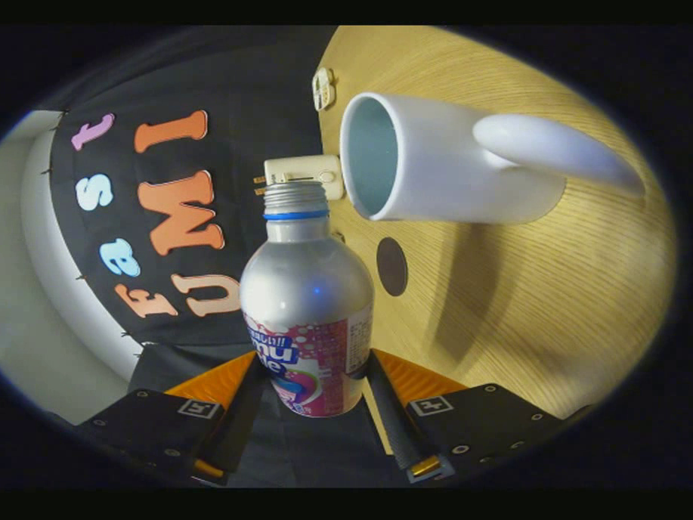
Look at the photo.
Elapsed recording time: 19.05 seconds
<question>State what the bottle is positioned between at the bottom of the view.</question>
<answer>The bottle is between the two gripper jaws.</answer>
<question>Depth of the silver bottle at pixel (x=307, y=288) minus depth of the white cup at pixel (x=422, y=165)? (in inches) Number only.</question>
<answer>0.8</answer>
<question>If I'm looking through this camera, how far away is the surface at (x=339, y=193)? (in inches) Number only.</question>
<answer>19.6</answer>
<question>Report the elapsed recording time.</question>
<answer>The elapsed recording time is 19.05 seconds.</answer>
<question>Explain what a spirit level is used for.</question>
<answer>A spirit level is used to check whether a surface is perfectly horizontal or vertical.</answer>
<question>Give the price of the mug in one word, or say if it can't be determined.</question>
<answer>Unknown</answer>
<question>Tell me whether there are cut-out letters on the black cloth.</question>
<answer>Yes, there are colorful cut-out letters on the black cloth.</answer>
